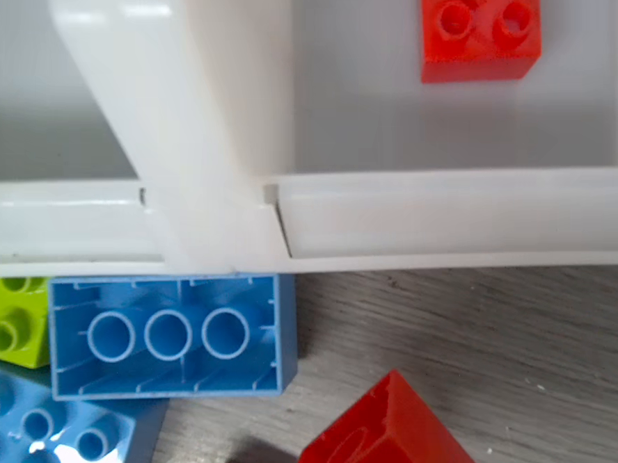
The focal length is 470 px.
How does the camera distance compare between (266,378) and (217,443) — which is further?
(217,443)

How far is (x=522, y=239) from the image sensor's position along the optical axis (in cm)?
10.6

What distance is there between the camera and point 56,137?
165 mm

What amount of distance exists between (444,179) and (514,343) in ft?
0.218

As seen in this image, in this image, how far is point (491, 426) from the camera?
0.452 feet

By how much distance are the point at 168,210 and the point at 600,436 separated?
0.139 meters

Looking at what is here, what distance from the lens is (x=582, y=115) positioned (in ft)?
0.429

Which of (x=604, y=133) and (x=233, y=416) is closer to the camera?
(x=604, y=133)

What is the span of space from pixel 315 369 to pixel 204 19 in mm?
100

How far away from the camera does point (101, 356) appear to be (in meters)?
0.140

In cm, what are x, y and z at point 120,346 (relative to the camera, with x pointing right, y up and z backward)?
(-5.1, -3.1, -14.3)

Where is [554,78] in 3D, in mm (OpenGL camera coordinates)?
(74, 43, -132)

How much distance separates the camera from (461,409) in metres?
0.139

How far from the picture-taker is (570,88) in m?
0.131

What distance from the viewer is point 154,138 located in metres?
0.094

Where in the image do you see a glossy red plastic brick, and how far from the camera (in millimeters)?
[380,452], 80 millimeters

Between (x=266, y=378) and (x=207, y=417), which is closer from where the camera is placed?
(x=266, y=378)

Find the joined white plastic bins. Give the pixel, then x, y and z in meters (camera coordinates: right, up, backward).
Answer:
[480,221], at (0.041, 0.002, -0.105)

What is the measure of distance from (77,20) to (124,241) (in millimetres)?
56
